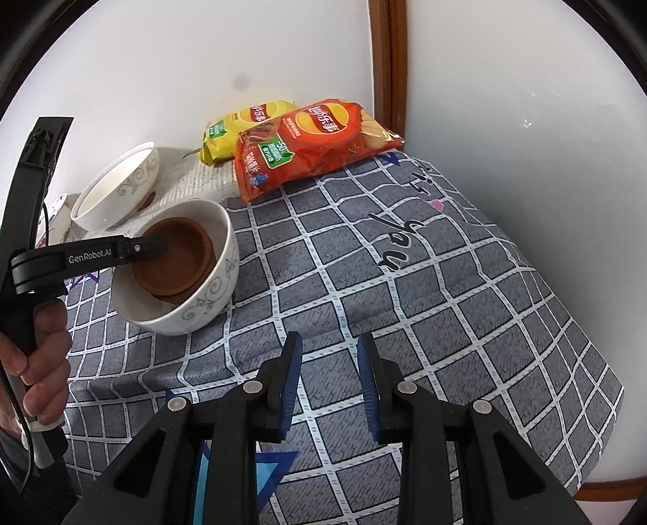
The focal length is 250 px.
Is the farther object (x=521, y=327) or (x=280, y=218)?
(x=280, y=218)

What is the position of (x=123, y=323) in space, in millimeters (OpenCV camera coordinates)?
(-213, 61, 199)

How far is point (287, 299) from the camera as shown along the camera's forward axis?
0.614ft

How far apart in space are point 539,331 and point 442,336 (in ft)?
0.305

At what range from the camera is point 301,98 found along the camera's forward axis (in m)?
0.423

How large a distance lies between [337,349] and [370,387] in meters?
0.086

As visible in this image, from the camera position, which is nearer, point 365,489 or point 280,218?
point 365,489

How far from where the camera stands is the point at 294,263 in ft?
0.707

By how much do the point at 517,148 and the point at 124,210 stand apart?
1.834ft

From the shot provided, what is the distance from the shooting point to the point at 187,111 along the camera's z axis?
1.183 feet

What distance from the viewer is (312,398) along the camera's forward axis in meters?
0.148

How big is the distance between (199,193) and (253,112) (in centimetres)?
16.3

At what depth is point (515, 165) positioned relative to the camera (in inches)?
9.81

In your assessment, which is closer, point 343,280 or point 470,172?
point 343,280

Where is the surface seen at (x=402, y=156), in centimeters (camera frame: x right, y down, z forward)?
(10.2, -14.0, 29.8)

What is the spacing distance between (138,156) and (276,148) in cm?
32.8

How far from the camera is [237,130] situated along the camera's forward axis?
0.327 metres

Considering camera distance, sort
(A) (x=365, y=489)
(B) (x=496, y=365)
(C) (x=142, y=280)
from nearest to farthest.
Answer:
1. (A) (x=365, y=489)
2. (B) (x=496, y=365)
3. (C) (x=142, y=280)

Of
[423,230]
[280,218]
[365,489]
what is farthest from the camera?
[280,218]

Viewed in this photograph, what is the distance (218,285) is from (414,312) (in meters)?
0.142

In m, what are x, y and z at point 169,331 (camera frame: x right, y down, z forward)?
(-0.112, 0.048, 0.152)

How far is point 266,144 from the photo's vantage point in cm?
25.9

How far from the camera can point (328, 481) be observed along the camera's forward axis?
0.112 meters
